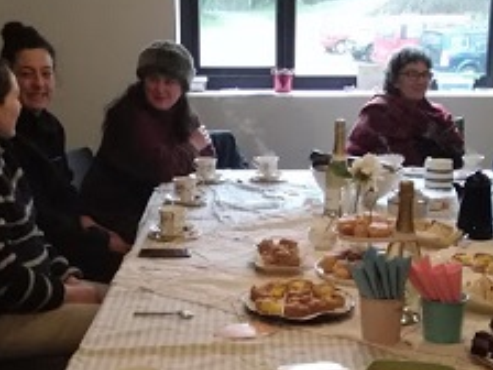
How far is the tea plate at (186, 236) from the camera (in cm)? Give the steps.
Edge pixels: (146, 233), (199, 233)
Real size ≈ 14.1 cm
Size in the image = 199 - 146 = 53 px
Focal length ≈ 910 px
Depth = focal length * real size / size in the image = 910 * 14.1 / 53 = 242.1 cm
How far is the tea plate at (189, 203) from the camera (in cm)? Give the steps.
Edge pixels: (163, 201), (206, 202)
Real size ≈ 13.3 cm
Size in the image = sqrt((206 - 163)^2 + (202 - 201)^2) = 43 px
Depth = focal length * real size / size in the image = 910 * 13.3 / 43 = 281.5 cm
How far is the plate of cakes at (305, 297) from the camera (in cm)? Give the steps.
Edge pixels: (244, 303), (352, 303)
Real size ≈ 21.4 cm
Size in the image = 352 - 244 = 108 px
Depth = focal length * real size / size in the image = 910 * 21.4 / 108 = 180.3 cm
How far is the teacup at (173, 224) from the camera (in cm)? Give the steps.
Edge pixels: (171, 204), (171, 241)
Real size ≈ 9.9 cm
Size in the image = 241 - 204 = 37 px
Depth = focal length * real size / size in the image = 910 * 9.9 / 37 = 243.5 cm
